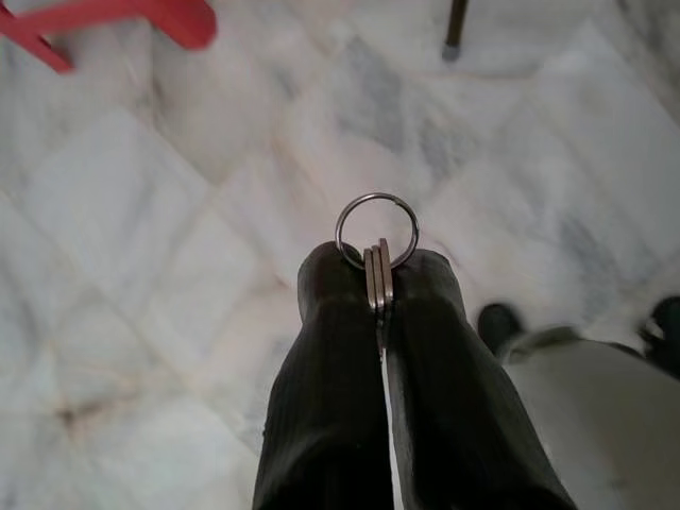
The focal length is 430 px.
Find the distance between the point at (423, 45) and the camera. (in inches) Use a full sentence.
The point at (423, 45) appears at a camera distance of 25.6 inches.
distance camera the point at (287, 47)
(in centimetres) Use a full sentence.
The distance between the lens and the point at (287, 47) is 70.2 centimetres.
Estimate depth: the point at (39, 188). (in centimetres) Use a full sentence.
The depth of the point at (39, 188) is 85.4 centimetres.
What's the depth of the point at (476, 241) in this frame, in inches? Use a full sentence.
The distance between the lens and the point at (476, 241) is 25.1 inches.
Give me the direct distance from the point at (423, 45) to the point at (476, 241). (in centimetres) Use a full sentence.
The direct distance between the point at (423, 45) and the point at (476, 241) works out to 31.0 centimetres.
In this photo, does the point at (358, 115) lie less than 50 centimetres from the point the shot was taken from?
no
